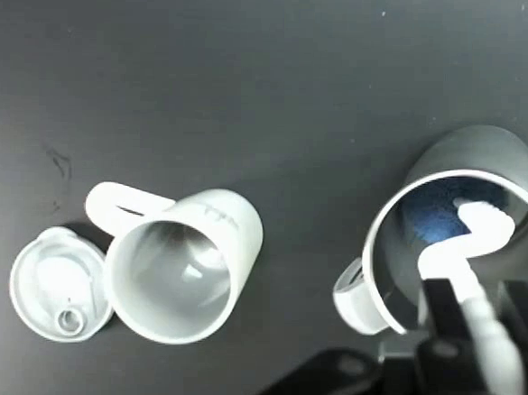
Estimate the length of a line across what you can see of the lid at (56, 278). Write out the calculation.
True size ~ 9.5 cm
Opposite edges: (48, 228), (68, 341)
Apparent size = sqrt((68 - 48)**2 + (341 - 228)**2) = 115 px
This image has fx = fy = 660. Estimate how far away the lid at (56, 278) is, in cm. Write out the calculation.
Depth = focal length * true size / apparent size = 660 * 9.5 / 115 = 54.5 cm
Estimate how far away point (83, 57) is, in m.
0.507
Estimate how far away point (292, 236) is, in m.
0.539
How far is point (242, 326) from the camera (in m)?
0.563
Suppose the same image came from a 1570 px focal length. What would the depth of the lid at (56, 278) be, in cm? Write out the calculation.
Depth = focal length * true size / apparent size = 1570 * 9.5 / 115 = 129.7 cm
